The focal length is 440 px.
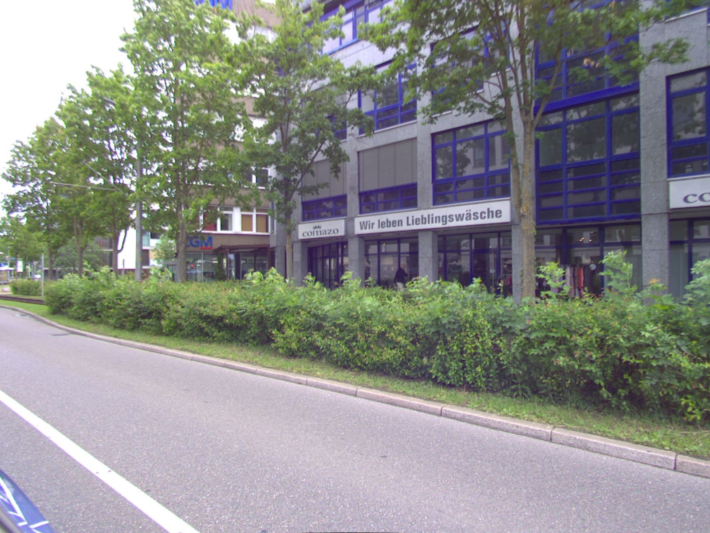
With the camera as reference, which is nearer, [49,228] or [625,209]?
[625,209]

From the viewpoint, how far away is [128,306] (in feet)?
38.1

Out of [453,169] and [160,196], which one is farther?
[160,196]

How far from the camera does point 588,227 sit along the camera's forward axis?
15.9 m

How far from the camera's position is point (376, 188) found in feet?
62.0

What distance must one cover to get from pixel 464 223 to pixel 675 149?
6339 mm

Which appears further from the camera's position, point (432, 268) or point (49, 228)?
point (49, 228)

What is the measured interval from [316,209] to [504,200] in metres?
9.46

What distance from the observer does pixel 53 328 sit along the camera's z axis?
557 inches

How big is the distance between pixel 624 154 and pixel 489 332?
1120cm

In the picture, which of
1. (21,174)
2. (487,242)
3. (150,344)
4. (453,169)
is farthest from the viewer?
(21,174)

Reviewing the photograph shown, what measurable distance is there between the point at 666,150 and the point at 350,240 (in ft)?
38.6

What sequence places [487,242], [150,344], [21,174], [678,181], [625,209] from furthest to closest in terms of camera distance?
[21,174], [487,242], [625,209], [678,181], [150,344]

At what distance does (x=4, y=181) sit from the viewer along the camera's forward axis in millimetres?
34399

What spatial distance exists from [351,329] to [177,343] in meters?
4.85

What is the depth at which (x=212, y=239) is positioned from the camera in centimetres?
3140

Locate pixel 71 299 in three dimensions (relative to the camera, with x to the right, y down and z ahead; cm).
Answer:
(-967, 109, 1510)

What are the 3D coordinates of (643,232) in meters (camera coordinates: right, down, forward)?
(9.61, -1.08, 14.75)

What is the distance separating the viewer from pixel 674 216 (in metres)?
13.8

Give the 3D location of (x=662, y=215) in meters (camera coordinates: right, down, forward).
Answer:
(8.52, -1.38, 12.28)

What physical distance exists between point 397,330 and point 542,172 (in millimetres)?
11206

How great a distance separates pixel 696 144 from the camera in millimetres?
11846

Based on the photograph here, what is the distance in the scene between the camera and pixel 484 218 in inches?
606
